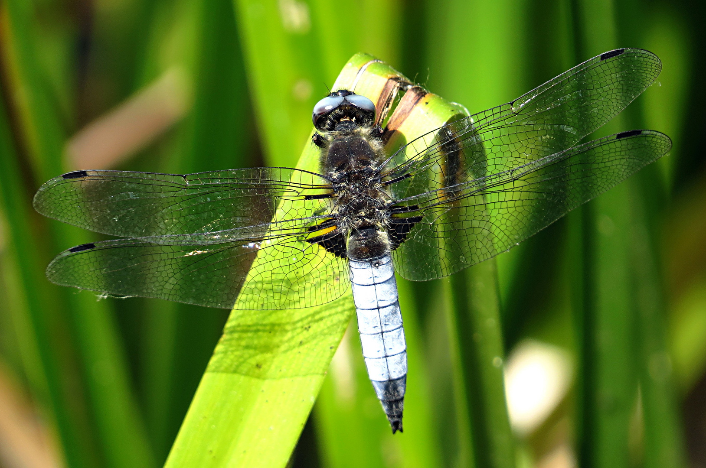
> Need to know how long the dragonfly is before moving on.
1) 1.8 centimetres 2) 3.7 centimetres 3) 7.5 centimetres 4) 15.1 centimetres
3)
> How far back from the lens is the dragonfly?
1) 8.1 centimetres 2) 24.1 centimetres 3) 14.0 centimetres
1)
